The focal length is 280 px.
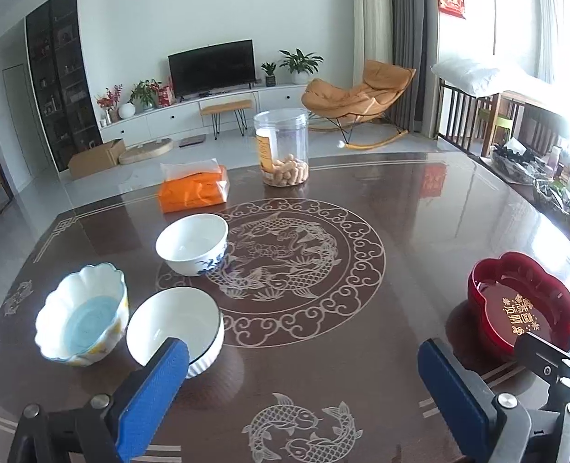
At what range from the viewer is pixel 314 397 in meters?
0.257

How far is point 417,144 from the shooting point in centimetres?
219.4

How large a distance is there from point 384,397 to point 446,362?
0.697 feet

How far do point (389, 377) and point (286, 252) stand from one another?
9.76 inches

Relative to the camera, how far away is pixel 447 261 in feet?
1.302

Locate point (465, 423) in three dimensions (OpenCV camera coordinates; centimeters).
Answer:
(5.5, 5.8, 5.9)

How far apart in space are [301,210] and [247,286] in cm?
20.2

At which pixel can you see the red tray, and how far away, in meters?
[521, 308], 0.277 meters

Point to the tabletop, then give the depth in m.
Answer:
[344,359], 0.290 m

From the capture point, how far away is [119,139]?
2.551 meters

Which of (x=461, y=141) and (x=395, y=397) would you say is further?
(x=461, y=141)

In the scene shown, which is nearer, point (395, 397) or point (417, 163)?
point (395, 397)

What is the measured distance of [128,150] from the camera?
2.609m

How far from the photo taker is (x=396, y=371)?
0.267 metres

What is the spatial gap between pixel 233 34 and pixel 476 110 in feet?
7.753

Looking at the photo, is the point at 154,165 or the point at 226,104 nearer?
the point at 154,165

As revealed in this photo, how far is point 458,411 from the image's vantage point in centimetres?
6.5

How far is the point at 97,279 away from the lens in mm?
380

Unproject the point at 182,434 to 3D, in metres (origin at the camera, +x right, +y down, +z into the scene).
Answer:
(-0.112, 0.207, 0.227)
